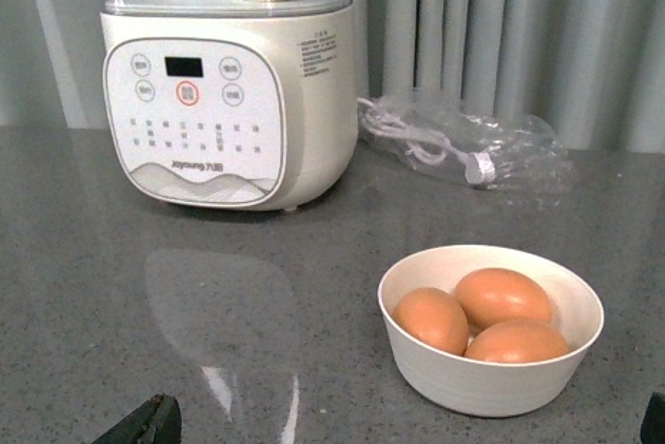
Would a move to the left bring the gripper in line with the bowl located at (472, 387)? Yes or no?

no

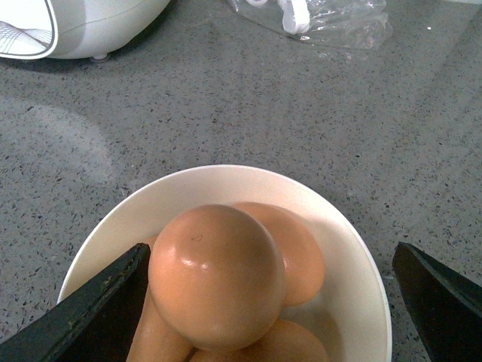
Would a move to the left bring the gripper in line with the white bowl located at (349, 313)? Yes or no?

no

